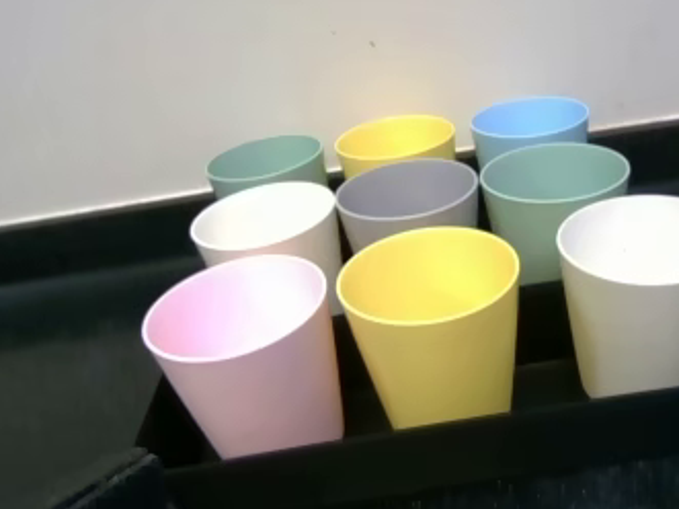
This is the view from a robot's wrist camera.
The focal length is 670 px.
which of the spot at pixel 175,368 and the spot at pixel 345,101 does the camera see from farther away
The spot at pixel 345,101.

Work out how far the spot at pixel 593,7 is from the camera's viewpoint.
17.8 in.

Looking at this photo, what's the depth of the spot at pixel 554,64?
18.6 in.

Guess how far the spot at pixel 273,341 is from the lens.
9.9 in.

